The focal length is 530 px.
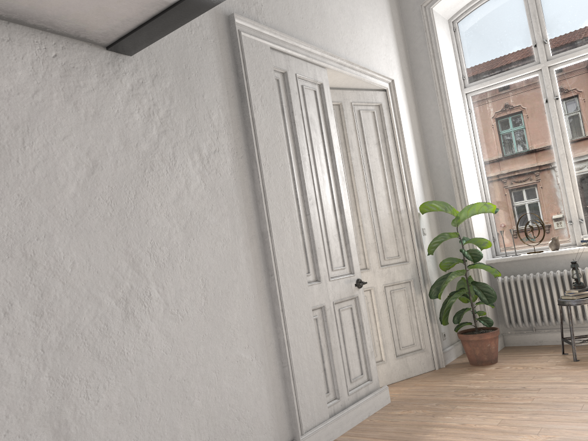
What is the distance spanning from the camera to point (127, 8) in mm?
2375

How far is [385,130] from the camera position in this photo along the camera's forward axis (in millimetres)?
5297

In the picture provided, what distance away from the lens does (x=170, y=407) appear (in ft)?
8.68

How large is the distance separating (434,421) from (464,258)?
196cm

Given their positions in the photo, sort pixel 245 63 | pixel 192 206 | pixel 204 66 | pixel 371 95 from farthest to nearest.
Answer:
pixel 371 95, pixel 245 63, pixel 204 66, pixel 192 206

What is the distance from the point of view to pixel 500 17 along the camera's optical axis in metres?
5.87

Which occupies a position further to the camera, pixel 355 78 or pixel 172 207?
pixel 355 78

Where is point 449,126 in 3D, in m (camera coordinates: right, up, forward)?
(1.67, 1.02, 5.72)

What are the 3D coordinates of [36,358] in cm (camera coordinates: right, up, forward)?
(-105, -56, 217)

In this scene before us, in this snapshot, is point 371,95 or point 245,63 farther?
point 371,95

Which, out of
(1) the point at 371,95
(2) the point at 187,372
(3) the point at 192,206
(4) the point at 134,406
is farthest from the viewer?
(1) the point at 371,95

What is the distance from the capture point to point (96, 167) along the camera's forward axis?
2556mm

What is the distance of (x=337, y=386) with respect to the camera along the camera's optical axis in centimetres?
383

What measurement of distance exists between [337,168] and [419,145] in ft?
5.87

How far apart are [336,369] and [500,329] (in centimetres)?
267

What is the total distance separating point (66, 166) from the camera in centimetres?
243

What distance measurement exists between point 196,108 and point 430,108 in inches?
136

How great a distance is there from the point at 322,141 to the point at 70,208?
2333 mm

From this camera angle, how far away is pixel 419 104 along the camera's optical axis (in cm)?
592

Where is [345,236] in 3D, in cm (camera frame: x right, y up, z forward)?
(42, -13, 431)

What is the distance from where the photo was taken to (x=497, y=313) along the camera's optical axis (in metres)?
5.73

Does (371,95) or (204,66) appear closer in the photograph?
(204,66)

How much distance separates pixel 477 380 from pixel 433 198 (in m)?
2.07
